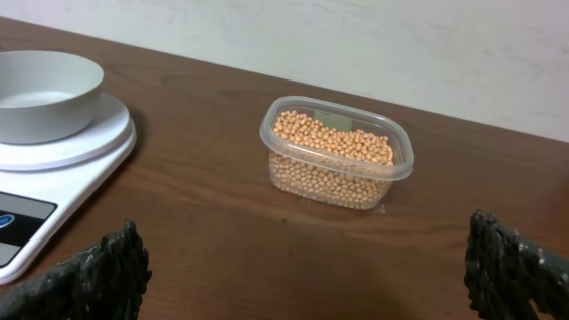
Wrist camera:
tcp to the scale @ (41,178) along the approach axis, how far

Around 7 in to go.

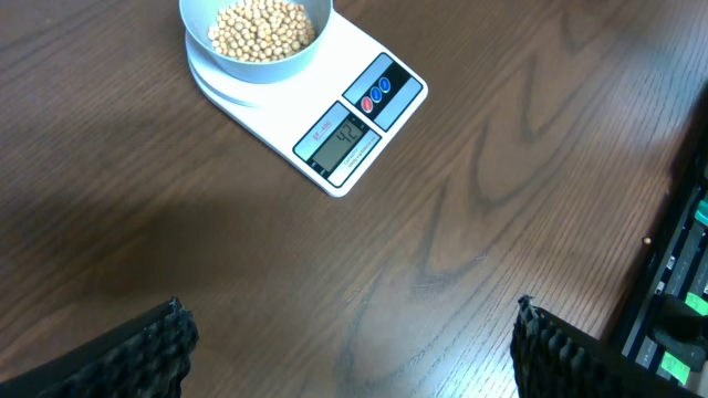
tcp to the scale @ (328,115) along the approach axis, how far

Around 10 in to go.

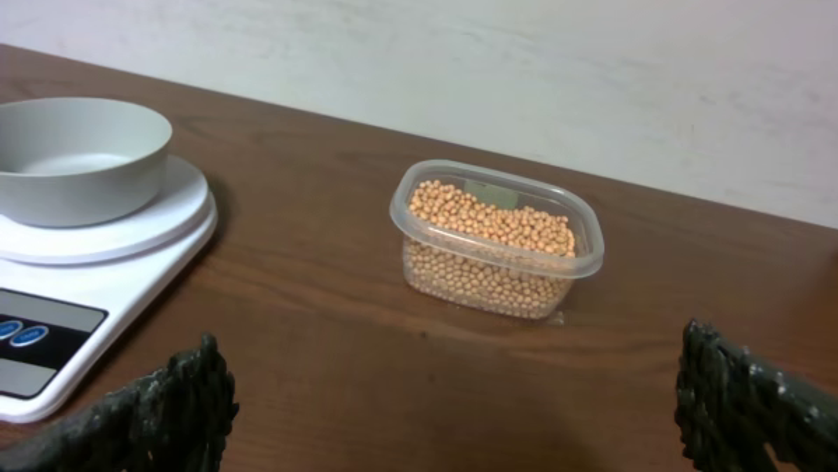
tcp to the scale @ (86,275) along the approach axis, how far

Around 7 in to go.

